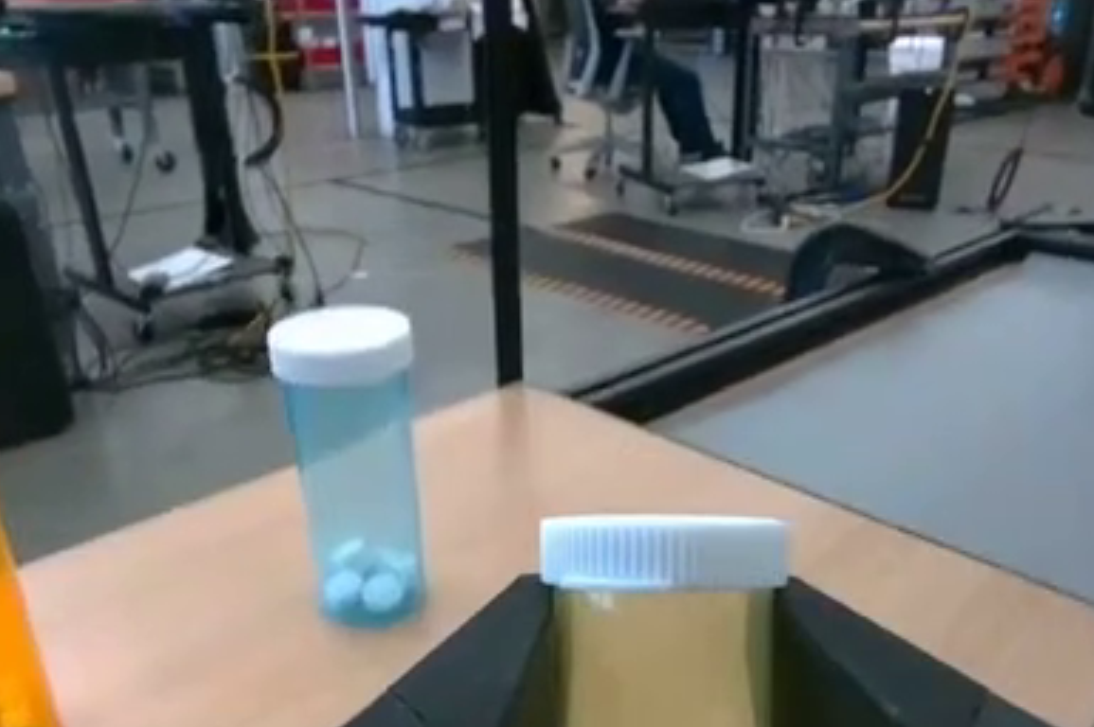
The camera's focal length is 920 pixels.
A gripper closing on the blue bottle at x=336, y=347 needs an opening of about 0.9 inches.
